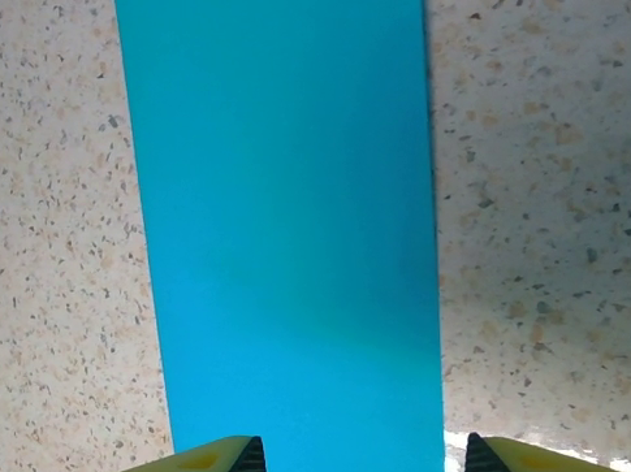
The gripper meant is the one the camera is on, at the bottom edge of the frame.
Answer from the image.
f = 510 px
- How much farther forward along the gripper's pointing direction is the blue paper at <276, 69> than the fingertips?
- About 83 millimeters
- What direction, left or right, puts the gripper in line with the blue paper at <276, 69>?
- Left
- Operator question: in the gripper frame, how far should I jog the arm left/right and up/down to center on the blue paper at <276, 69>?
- 24 millimeters left and 61 millimeters up
